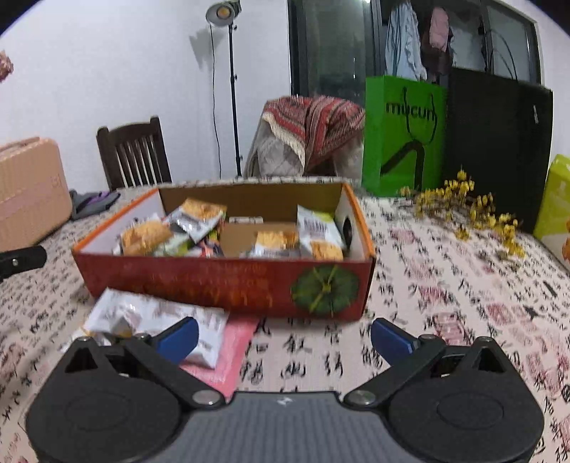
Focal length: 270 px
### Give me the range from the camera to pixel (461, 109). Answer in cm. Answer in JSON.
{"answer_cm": 40.7}

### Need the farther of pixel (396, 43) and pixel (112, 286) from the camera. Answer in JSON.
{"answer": "pixel (396, 43)"}

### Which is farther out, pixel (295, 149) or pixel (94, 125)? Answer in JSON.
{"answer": "pixel (295, 149)"}

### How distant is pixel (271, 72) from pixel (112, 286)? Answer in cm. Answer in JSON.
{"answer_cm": 184.5}

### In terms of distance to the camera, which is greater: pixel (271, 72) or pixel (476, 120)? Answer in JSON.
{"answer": "pixel (271, 72)"}

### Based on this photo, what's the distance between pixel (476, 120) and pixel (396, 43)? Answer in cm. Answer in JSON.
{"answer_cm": 228.1}

